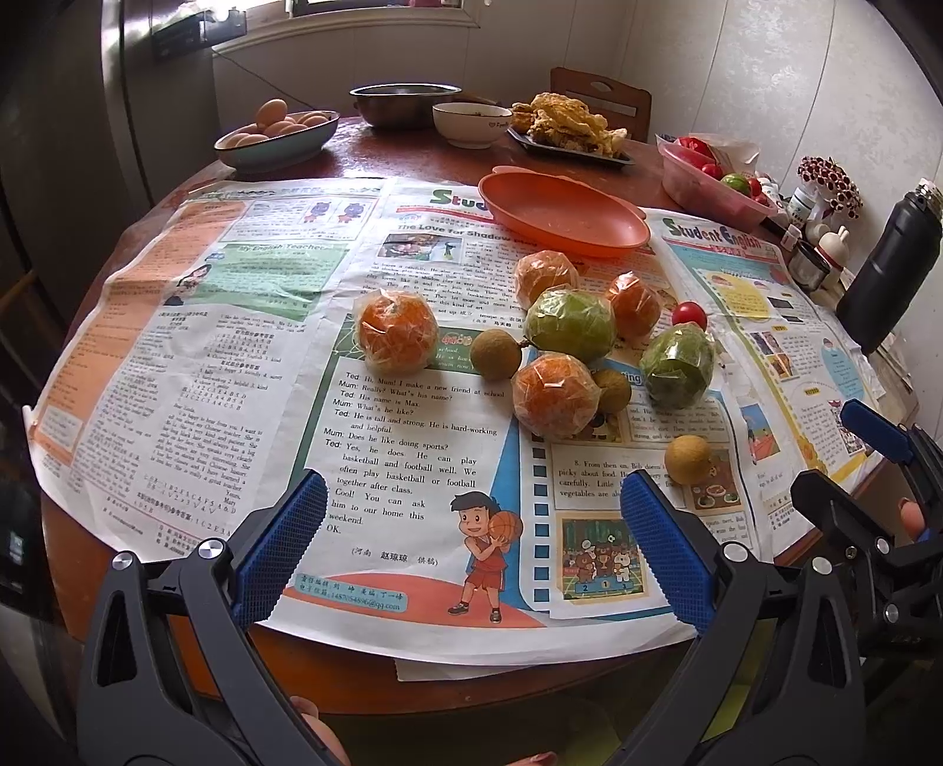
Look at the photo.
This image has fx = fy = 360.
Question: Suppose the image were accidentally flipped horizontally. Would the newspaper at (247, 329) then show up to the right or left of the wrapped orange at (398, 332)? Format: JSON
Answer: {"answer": "right"}

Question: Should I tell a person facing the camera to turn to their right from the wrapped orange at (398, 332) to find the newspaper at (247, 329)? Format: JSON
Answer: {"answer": "yes"}

